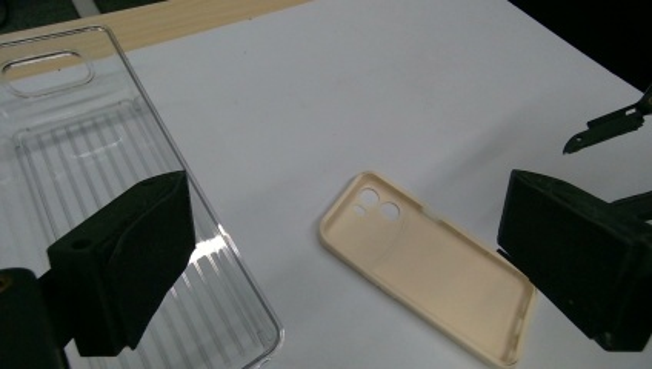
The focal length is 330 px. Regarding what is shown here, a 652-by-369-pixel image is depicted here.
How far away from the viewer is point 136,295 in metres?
0.068

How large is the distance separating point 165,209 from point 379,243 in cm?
21.0

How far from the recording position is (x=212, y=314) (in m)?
0.219

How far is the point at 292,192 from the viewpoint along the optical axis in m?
0.278

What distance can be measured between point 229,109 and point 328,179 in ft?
0.376

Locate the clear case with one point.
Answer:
[93,168]

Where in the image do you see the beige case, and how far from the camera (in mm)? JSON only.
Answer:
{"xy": [429, 269], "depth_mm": 263}

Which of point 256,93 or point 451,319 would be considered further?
point 256,93

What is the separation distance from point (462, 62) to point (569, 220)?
398 mm

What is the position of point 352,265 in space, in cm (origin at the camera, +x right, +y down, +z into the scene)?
(2.0, 6.0, 25.0)

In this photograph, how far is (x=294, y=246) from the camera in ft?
0.832

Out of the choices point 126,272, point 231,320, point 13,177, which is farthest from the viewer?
point 13,177

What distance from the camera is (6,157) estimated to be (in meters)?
0.250

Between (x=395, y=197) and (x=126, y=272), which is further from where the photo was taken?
(x=395, y=197)

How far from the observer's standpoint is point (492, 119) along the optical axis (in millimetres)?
371

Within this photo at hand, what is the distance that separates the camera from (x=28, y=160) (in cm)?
25.1

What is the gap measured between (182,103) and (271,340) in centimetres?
22.0

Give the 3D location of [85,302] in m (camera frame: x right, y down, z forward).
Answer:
(-0.044, 0.021, 0.060)

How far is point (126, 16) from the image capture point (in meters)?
0.379
